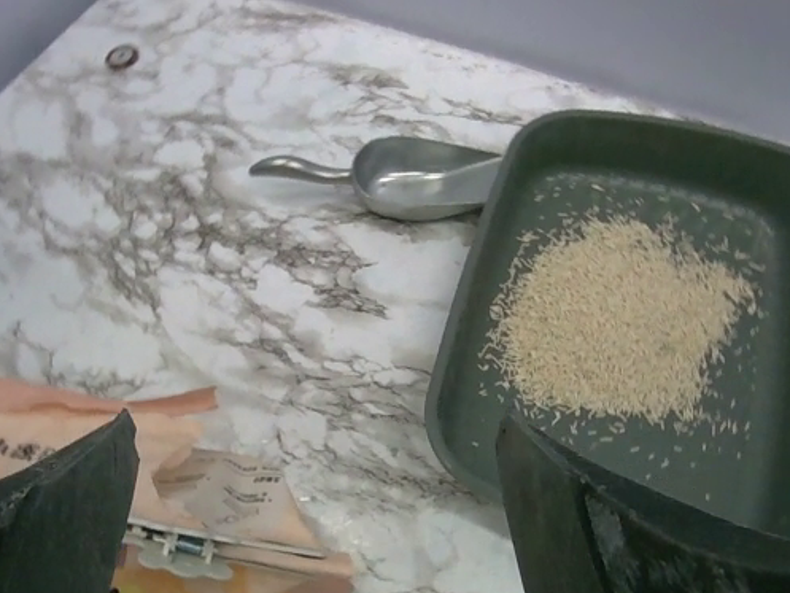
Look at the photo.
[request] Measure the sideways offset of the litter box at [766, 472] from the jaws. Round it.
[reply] Right by 30 centimeters
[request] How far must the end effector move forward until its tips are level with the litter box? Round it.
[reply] 13 centimeters
